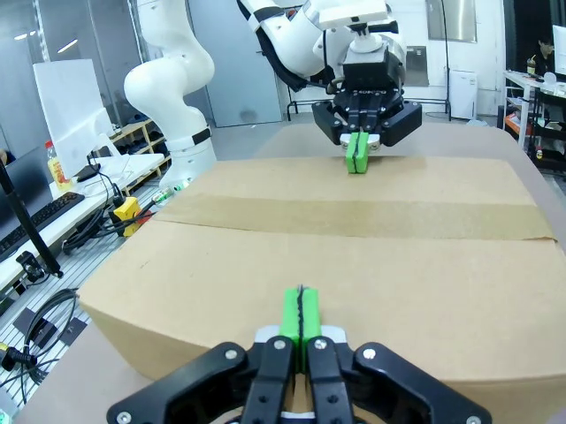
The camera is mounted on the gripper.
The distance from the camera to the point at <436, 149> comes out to 0.560 m.
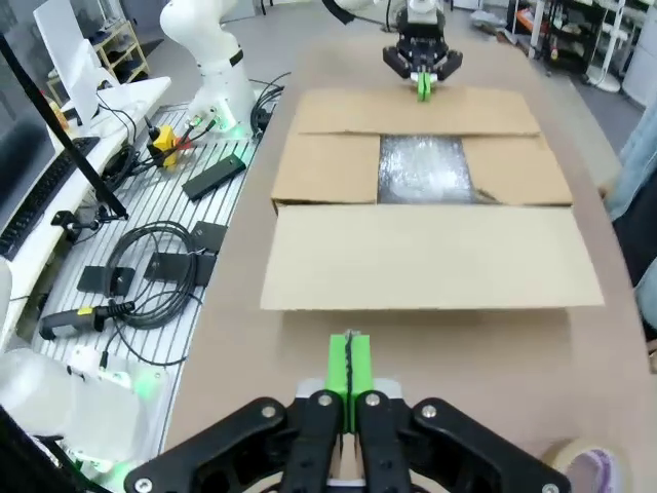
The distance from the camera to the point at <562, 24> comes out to 1.926 m.
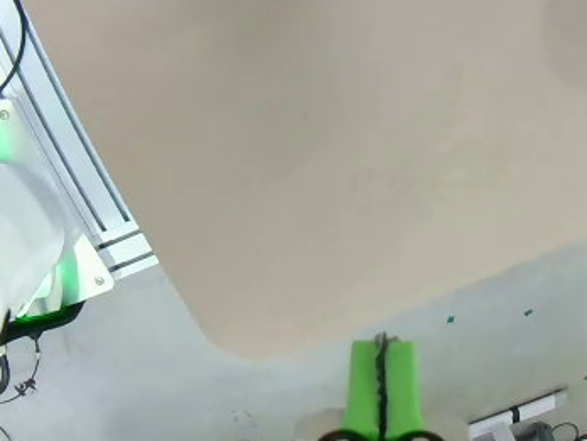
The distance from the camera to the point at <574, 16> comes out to 0.421 m.
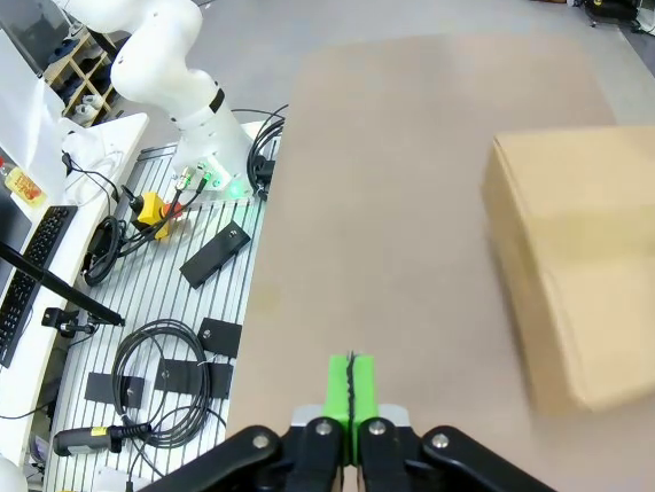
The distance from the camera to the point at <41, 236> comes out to 0.879 m.
